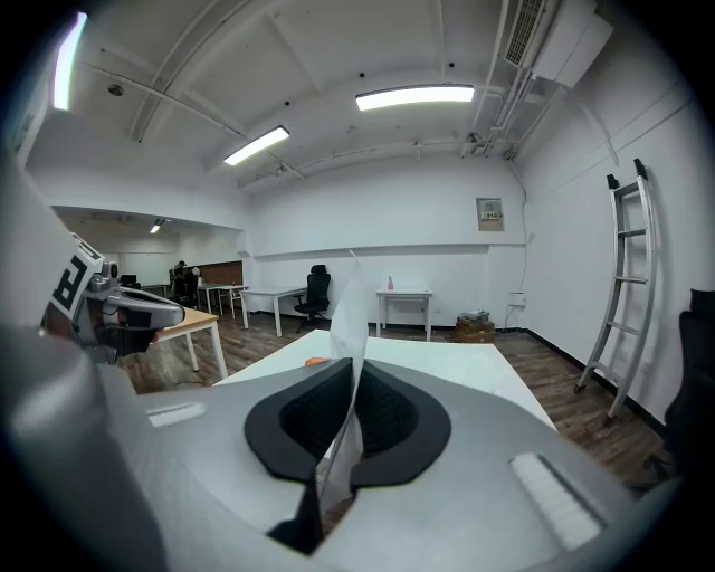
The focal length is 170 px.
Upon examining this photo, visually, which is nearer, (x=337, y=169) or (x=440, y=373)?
(x=440, y=373)

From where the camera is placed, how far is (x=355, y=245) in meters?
2.612

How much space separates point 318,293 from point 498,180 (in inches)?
130.52

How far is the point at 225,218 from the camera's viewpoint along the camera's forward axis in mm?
2702

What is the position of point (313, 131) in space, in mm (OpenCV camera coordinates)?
(-611, -2071, 1861)

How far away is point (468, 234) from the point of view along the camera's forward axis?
206.0 centimetres

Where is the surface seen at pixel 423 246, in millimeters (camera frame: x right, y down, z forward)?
(969, -487, 2331)

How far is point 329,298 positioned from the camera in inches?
115.12

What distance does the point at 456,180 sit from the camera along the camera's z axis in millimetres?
2023

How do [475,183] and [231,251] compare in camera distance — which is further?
[231,251]

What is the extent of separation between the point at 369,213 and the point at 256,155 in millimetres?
2183

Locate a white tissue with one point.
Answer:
[344,318]

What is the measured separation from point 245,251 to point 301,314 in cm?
185.6

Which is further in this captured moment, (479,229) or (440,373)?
(479,229)

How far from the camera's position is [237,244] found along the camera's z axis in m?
3.272

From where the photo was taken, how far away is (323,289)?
2776mm

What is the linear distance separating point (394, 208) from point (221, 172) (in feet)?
10.979

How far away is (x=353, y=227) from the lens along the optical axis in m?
2.593
